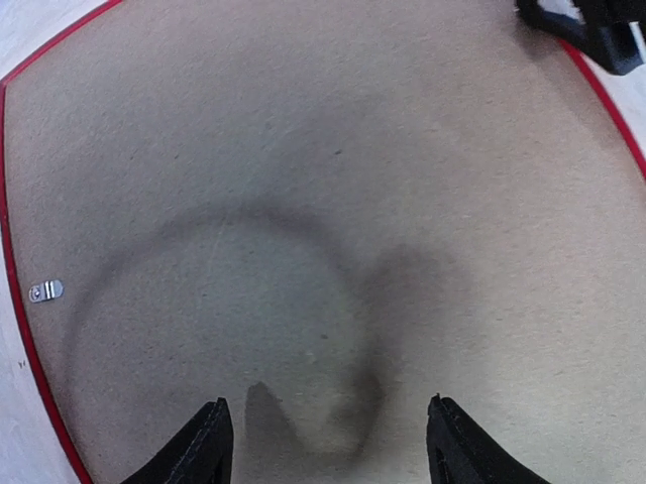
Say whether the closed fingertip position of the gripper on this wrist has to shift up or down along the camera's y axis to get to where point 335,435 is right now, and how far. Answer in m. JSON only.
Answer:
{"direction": "down", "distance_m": 0.021}

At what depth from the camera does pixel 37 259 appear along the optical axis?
132 mm

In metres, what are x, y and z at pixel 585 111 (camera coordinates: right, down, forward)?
(0.133, -0.067, 0.139)

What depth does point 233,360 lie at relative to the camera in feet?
0.415

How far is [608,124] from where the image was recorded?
5.39 inches

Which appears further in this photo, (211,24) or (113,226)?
(211,24)

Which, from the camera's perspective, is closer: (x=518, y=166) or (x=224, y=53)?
(x=518, y=166)

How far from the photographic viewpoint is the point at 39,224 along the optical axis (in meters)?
0.135

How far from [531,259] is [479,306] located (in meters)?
0.030

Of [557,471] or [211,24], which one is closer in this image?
[557,471]

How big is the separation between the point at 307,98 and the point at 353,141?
30 millimetres

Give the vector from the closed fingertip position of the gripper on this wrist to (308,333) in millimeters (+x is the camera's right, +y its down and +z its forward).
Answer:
(-7, -18, 33)

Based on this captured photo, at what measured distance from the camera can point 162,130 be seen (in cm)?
14.6

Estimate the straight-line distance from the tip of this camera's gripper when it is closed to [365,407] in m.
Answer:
0.032

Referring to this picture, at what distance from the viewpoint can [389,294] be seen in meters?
0.128

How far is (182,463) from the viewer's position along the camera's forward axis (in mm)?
62

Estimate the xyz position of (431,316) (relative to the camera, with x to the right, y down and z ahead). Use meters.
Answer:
(0.039, 0.027, 0.125)

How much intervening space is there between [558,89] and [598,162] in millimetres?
42

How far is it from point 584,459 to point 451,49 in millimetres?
205

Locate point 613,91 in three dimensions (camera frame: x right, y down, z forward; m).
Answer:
(0.151, -0.079, 0.131)

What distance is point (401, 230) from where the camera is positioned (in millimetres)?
132

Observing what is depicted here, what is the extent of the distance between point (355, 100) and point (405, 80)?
0.026 meters

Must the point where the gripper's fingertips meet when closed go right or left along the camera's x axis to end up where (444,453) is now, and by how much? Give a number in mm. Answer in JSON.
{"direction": "right", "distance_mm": 30}

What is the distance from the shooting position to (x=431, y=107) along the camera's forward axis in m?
0.142

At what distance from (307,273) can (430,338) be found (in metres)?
0.051
